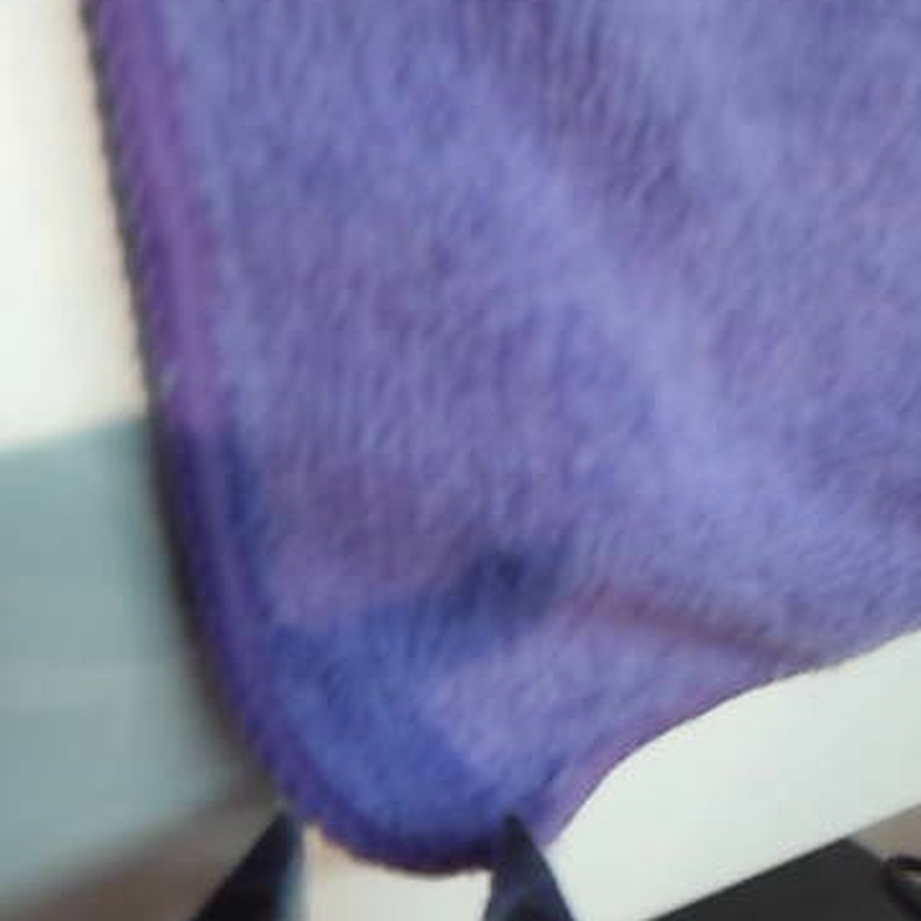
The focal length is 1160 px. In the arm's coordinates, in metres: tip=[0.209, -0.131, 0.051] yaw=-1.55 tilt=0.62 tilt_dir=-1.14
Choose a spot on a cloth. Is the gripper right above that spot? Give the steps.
Cloth: at (692, 211)
Going straight down, the gripper lands at: (289, 726)
Offset right in the picture ≈ 0.046 m
Offset up in the picture ≈ 0.049 m
Picture right, in the arm's axes = (cos(yaw), sin(yaw)) = (cos(-1.55), sin(-1.55)) = (0.021, -1.000)
Picture up, in the arm's axes = (-sin(yaw), cos(yaw)) = (1.000, 0.021)
Move = offset right * picture right + offset up * picture up = 0.046 * (0.021, -1.000) + 0.049 * (1.000, 0.021) = (0.050, -0.045) m
Goal = tip + move = (0.209, -0.131) + (0.050, -0.045) = (0.259, -0.176) m
Distance to move = sqrt(0.050^2 + (-0.045)^2) = 0.067 m
Lined up (within 0.02 m)? 0.067 >= 0.02, so no
